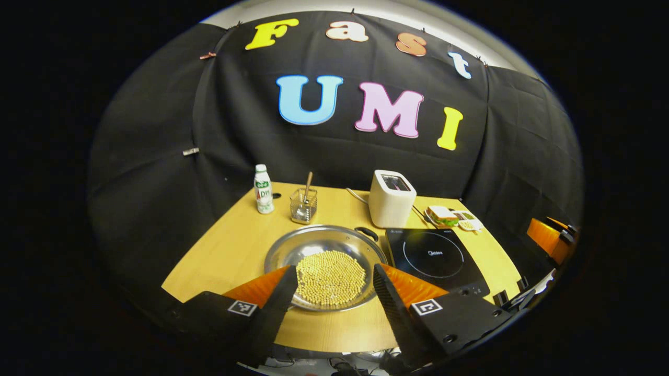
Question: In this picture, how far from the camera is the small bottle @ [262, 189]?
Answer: 54.7 centimetres

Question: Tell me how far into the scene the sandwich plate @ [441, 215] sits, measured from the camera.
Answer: 56.8 centimetres

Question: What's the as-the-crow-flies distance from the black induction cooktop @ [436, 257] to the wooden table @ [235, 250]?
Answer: 55.1 centimetres

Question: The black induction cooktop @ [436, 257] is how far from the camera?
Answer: 36.1 centimetres

